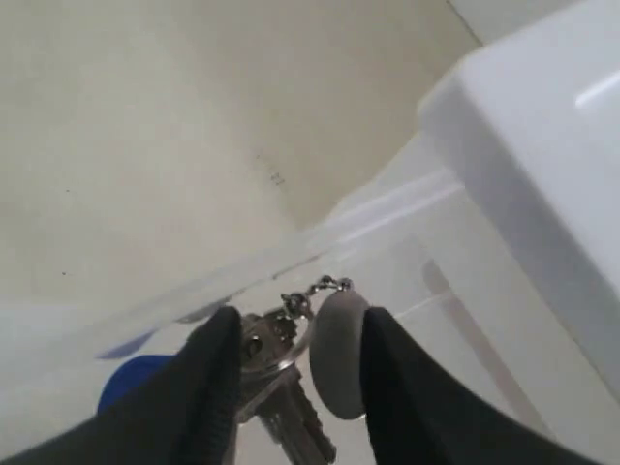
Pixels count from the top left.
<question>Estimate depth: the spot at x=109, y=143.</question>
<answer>32.2 centimetres</answer>
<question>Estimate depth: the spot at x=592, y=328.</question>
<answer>10.1 centimetres</answer>
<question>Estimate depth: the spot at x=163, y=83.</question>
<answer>34.3 centimetres</answer>
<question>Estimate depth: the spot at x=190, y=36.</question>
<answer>36.0 centimetres</answer>
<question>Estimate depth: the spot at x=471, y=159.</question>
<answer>10.6 centimetres</answer>
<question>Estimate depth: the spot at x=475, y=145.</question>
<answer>10.3 centimetres</answer>
